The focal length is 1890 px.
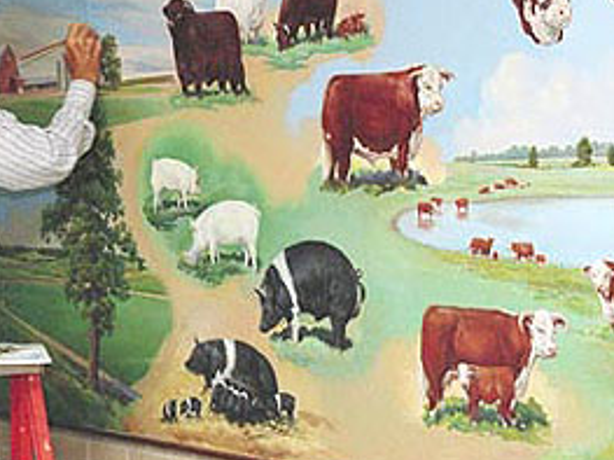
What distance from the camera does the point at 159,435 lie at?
16.6ft

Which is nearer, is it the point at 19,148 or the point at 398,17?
the point at 398,17

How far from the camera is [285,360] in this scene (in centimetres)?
459

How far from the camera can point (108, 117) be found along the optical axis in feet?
17.0

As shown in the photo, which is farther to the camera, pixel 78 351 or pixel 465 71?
pixel 78 351

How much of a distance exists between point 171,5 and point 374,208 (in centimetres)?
96

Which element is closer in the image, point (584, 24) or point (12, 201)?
point (584, 24)

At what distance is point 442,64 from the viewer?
13.5 ft

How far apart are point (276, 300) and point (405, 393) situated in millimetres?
509

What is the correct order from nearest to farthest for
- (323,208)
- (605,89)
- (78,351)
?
1. (605,89)
2. (323,208)
3. (78,351)

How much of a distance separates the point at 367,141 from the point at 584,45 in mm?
682

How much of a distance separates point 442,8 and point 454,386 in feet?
2.70

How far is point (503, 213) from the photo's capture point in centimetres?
398

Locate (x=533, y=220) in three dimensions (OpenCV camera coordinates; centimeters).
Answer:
(47, -2, 392)

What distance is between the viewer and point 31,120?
18.0 ft

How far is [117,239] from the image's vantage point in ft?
16.9

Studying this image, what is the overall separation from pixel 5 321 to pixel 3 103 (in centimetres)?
65

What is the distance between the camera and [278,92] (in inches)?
181

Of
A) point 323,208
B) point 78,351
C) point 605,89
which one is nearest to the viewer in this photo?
point 605,89

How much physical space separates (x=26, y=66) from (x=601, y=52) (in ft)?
7.34

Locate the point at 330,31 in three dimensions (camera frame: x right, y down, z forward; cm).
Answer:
(5, -46, 442)

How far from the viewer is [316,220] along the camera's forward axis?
4.49 meters

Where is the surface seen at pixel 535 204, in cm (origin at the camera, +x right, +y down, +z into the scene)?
(47, -5, 391)
